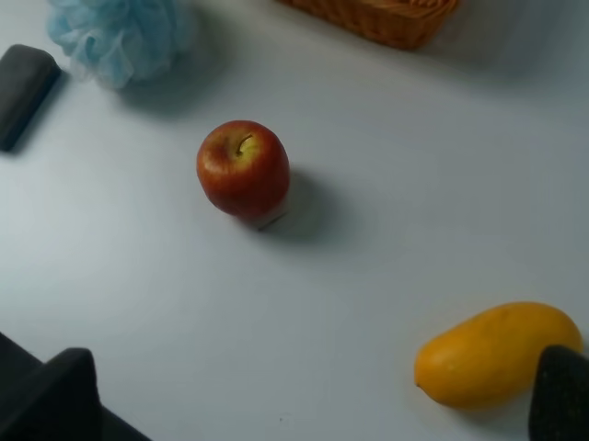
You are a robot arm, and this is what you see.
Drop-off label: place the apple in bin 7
1. Can you tell how far the point at <232, 103> is from the camera in inches?
I'd estimate 21.2 inches.
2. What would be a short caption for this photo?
Fruit and household items on a white table
3. What's the depth to the mango at <498, 354> in inches?
14.5 inches or so.
4. Which has the larger depth value, the point at <362, 363> or the point at <40, 424>?
Looks like the point at <362, 363>.
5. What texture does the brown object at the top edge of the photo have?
A woven, wicker-like texture
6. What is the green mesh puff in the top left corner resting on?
The mesh puff is light blue rather than green, and it rests on a white surface.
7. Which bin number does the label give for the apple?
Bin 7
